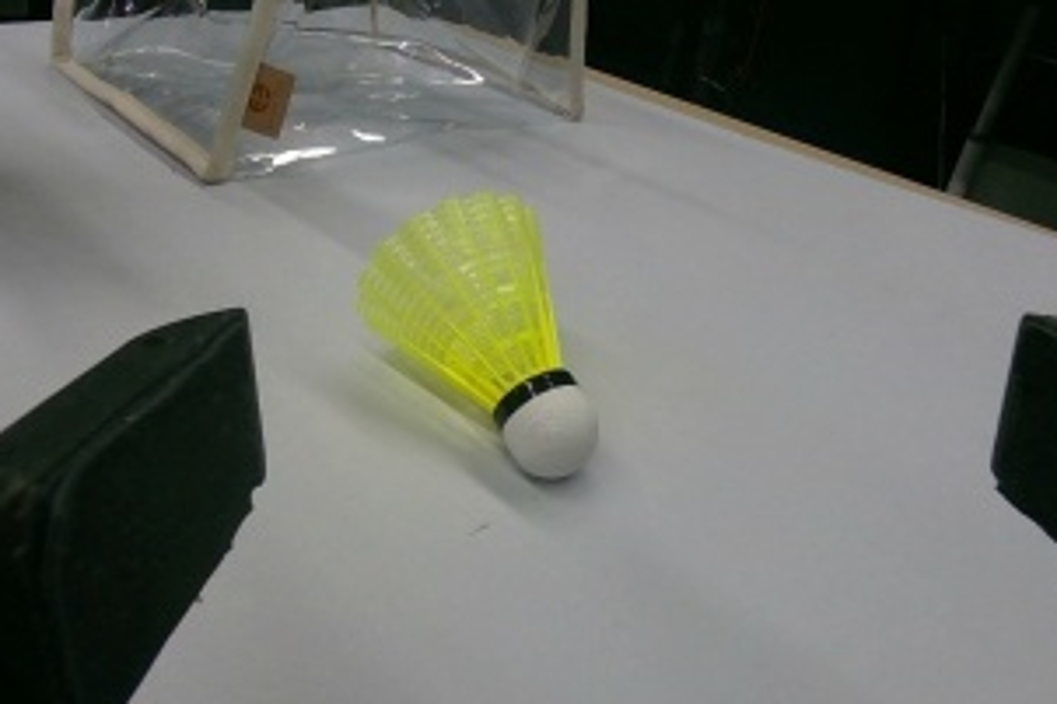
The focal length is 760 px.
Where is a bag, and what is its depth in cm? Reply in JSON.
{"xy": [344, 15], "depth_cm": 38.3}
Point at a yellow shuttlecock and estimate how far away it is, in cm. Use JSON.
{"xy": [453, 281], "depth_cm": 22.9}
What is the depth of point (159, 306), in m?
0.260
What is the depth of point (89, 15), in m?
0.433
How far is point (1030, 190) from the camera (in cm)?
146.1
